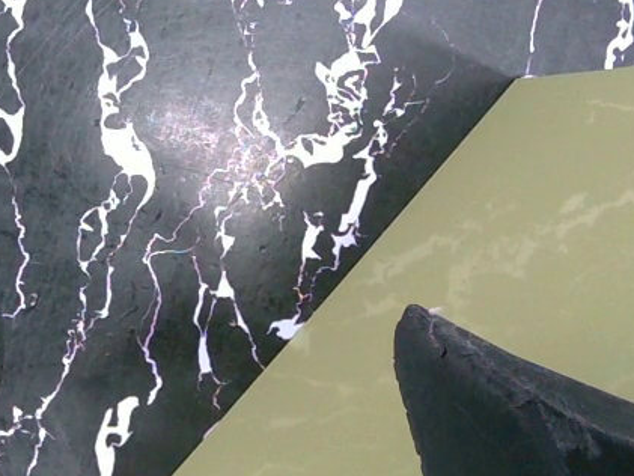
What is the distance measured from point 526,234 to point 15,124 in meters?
0.186

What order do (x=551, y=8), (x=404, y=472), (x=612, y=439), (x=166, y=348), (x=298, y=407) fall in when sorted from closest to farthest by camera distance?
(x=612, y=439) < (x=404, y=472) < (x=298, y=407) < (x=166, y=348) < (x=551, y=8)

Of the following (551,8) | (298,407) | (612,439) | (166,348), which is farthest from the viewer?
(551,8)

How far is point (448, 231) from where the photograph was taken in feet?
0.847

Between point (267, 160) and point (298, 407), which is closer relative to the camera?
point (298, 407)

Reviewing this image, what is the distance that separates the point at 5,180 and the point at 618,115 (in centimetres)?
21.7

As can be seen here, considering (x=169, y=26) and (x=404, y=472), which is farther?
(x=169, y=26)

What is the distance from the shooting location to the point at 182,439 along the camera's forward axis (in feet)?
0.918

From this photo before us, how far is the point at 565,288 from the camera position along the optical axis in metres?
0.188

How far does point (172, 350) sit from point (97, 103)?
10.7 cm

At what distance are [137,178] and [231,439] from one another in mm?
114

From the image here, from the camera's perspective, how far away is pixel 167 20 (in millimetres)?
250

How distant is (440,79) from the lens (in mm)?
293

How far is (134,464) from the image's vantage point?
0.900 ft

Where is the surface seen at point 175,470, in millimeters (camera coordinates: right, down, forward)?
(-63, 103, 281)

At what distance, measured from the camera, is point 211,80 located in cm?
25.9

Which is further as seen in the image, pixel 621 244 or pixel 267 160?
pixel 267 160

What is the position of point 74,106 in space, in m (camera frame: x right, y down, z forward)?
(-0.095, -0.052, 0.243)

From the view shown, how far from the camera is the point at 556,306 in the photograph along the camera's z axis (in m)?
0.186

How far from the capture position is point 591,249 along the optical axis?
0.192 m

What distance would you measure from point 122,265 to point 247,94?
8.7 centimetres

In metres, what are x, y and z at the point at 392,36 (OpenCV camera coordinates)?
(0.030, -0.084, 0.282)
